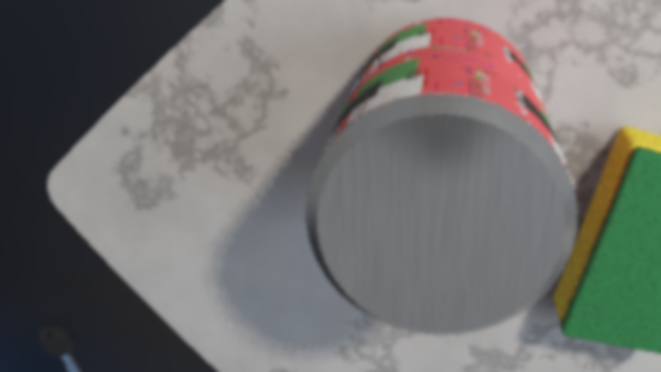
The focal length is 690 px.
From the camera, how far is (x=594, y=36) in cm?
25.7

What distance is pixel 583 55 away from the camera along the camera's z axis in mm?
261

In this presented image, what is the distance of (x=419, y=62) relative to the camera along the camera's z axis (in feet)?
0.659

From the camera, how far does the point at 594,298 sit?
27.2 centimetres

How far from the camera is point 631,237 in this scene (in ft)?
0.845

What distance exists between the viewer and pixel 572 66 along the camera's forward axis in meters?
0.263

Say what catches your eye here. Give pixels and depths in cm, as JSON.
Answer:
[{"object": "key", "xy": [62, 349], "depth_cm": 37.1}, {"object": "can", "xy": [443, 184], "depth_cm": 17.5}, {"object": "sponge", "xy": [653, 243], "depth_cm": 25.7}]
